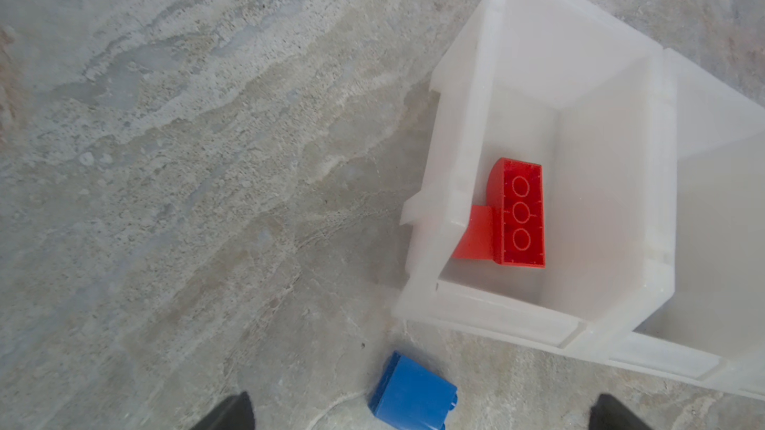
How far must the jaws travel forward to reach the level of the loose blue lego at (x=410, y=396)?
62mm.
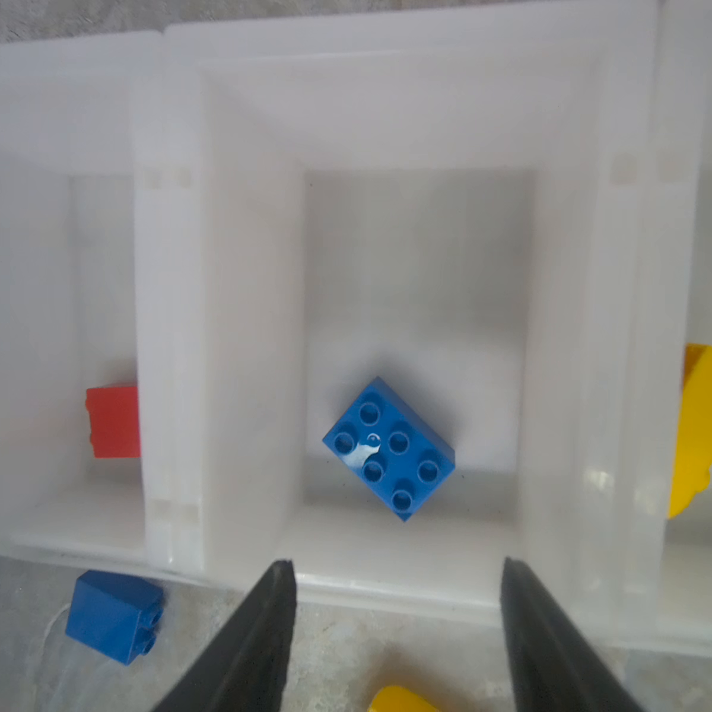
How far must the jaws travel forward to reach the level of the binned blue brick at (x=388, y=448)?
67mm.
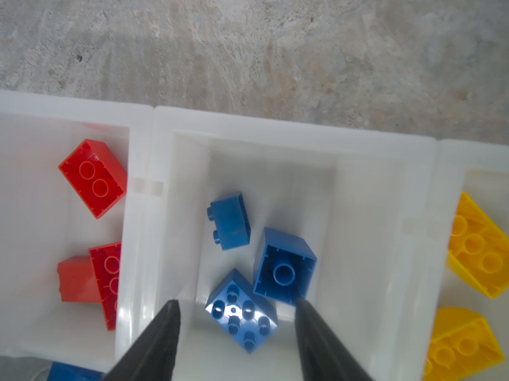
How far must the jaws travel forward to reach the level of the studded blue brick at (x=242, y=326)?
38mm.
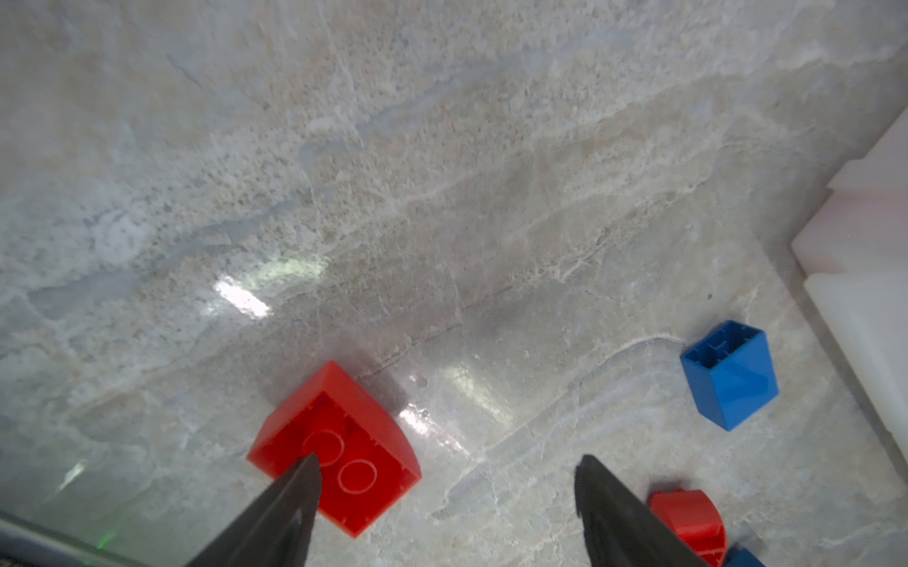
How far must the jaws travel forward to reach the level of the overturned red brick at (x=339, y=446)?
7mm.
